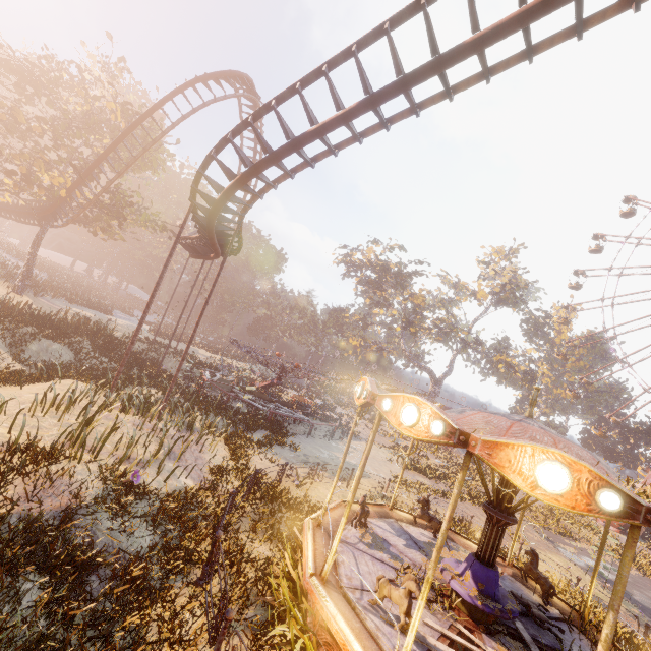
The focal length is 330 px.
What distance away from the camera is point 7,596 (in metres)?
4.59

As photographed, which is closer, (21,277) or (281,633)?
(281,633)

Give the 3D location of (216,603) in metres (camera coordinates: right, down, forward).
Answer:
(-2.33, 5.93, 6.94)

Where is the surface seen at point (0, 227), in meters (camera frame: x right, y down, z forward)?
(-57.29, -17.30, 57.38)

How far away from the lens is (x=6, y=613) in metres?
4.56

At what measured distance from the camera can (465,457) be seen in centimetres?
480

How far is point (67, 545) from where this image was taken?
19.7ft

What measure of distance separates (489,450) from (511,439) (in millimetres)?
323

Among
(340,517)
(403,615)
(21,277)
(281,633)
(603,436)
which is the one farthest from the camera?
(603,436)

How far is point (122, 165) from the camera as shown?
101 feet

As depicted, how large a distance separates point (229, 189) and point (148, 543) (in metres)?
10.7

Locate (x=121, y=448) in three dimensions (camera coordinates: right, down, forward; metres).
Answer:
(-6.58, 3.96, 10.51)

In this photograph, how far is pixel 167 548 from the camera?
25.3 ft

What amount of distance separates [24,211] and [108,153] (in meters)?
13.3

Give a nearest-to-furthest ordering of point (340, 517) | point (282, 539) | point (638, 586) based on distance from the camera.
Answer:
1. point (340, 517)
2. point (282, 539)
3. point (638, 586)

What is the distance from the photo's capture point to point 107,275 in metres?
67.6

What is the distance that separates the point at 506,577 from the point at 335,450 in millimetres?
12749

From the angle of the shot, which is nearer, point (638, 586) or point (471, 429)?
point (471, 429)

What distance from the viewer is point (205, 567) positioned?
6.88 m

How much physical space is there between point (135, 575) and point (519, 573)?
10277 millimetres

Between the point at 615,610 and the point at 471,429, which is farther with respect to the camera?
the point at 471,429

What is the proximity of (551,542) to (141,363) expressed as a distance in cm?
3021

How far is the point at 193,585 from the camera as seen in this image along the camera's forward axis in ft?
22.4
